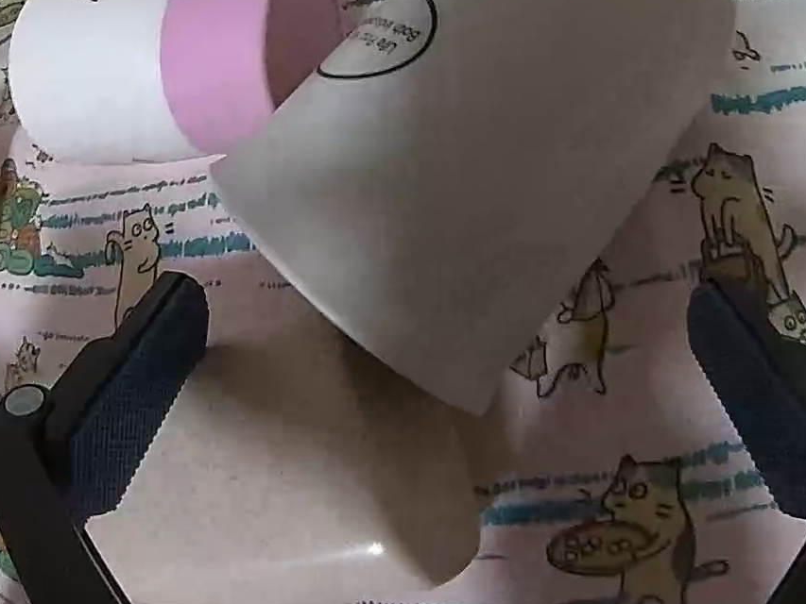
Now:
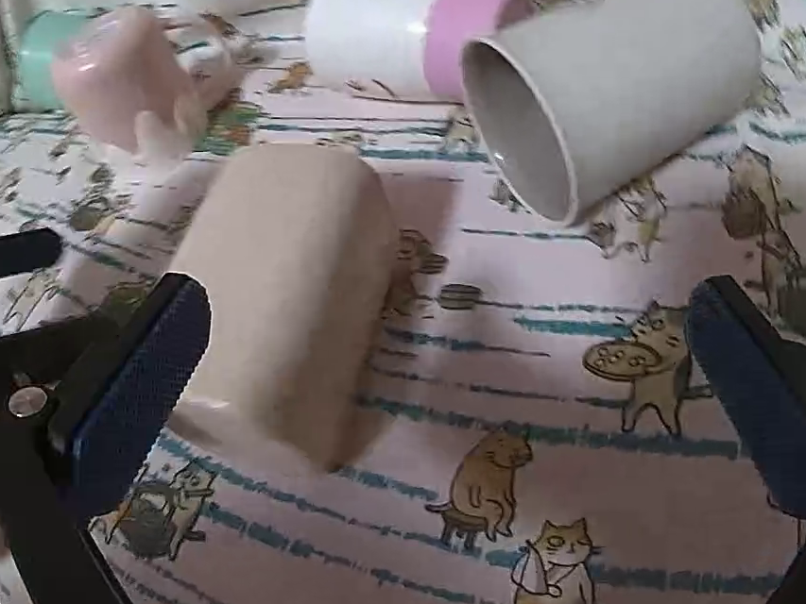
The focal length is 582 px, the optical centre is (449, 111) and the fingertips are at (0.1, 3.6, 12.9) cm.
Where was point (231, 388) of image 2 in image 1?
out of view
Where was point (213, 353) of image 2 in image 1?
out of view
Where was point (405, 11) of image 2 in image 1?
[130, 49]
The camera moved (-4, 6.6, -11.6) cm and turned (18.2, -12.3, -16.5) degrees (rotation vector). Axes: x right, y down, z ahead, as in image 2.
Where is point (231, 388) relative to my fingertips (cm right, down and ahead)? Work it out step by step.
Match in image 1: out of view, so can't triangulate
Depth by eye ≈ 14.0 cm
Right of the camera ≈ -6.0 cm
Down from the camera ≈ 7.7 cm
Offset = (right, down, depth) − fingertips = (-6.0, 7.7, 14.0) − (0.1, 3.6, 12.9) = (-6.1, 4.1, 1.1) cm
Would the fingertips close on that exact spot? no
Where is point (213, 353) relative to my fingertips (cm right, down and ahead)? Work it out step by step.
Match in image 1: out of view, so can't triangulate
Depth by eye ≈ 14.8 cm
Right of the camera ≈ -6.8 cm
Down from the camera ≈ 7.0 cm
Offset = (right, down, depth) − fingertips = (-6.8, 7.0, 14.8) − (0.1, 3.6, 12.9) = (-6.9, 3.4, 1.9) cm
Would the fingertips close on that exact spot? no
